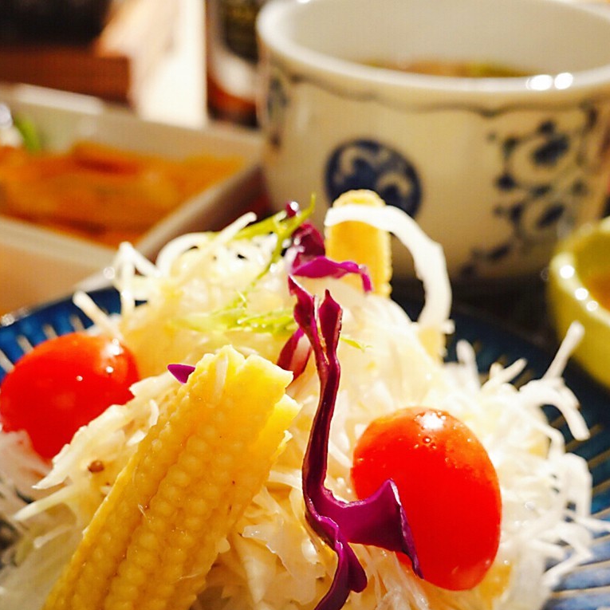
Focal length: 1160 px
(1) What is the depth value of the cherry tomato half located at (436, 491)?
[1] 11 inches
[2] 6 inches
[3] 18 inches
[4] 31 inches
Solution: 2
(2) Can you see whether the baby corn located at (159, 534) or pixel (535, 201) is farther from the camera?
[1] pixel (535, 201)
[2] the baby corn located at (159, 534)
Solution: 1
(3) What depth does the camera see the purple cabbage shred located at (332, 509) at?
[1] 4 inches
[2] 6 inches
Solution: 2
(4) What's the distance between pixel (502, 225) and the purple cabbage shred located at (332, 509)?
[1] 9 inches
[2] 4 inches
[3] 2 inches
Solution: 2
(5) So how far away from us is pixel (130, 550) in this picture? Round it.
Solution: 6 inches
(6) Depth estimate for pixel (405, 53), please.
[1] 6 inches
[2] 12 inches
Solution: 2
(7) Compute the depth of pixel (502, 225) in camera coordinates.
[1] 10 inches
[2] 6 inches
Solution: 1
